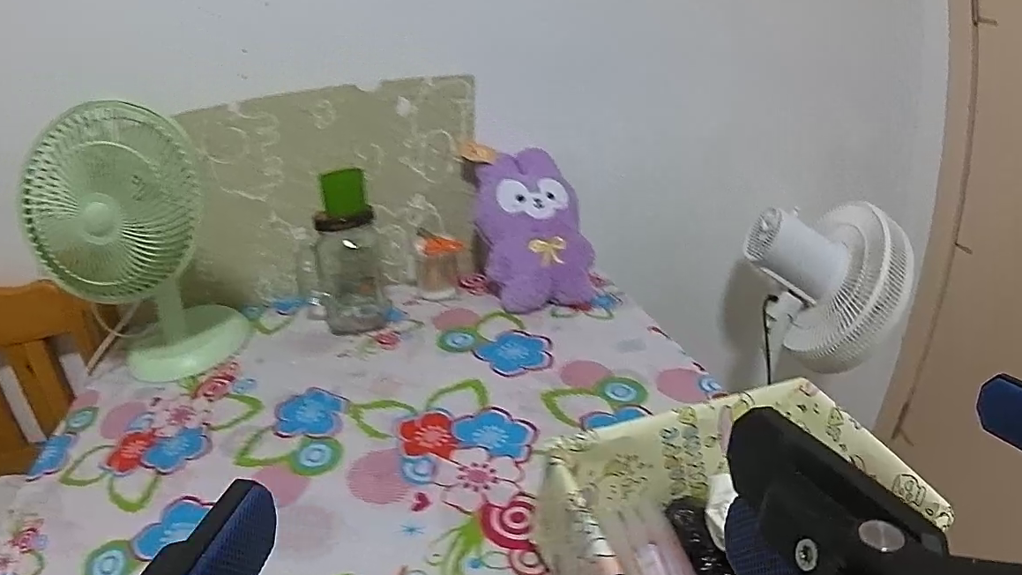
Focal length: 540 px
(1) Sweeping your eyes across the image from left to right, which do you reach first, the purple plush bunny or the green desk fan?
Solution: the green desk fan
(2) Starting from the centre of the picture, which direction leads away from the green desk fan, left or right?
Solution: right
(3) Sorting objects by depth in ascending order, with depth measured from the camera, which comes last, the purple plush bunny or the green desk fan?
Solution: the purple plush bunny
(4) Pulled directly away from the camera, would the green desk fan lead the way ahead of the purple plush bunny?
Solution: no
